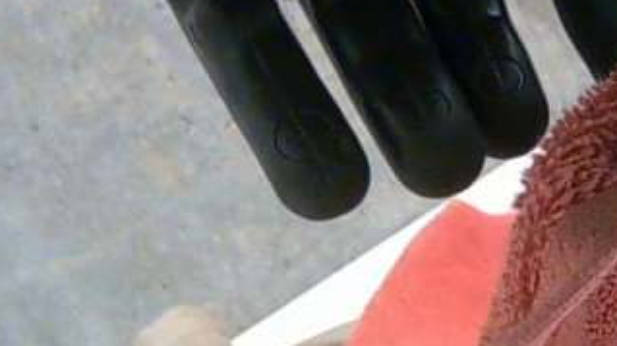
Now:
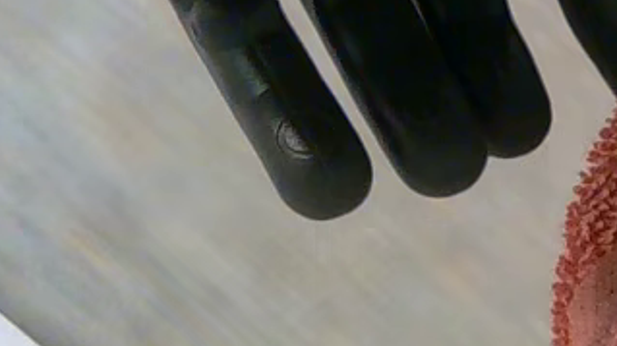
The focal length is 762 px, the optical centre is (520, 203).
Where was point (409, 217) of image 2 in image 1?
[128, 93]
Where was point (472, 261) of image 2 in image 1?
[186, 157]
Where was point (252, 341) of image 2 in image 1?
out of view
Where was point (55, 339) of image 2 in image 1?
out of view
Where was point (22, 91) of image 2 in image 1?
out of view
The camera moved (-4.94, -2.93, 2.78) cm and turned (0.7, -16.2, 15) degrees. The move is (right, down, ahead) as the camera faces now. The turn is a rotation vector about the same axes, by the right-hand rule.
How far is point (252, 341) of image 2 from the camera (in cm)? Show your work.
Match in image 1: out of view, so can't triangulate
Estimated depth ≈ 60.8 cm
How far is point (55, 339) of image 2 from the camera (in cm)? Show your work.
Match in image 1: out of view, so can't triangulate
Estimated depth ≈ 59.3 cm
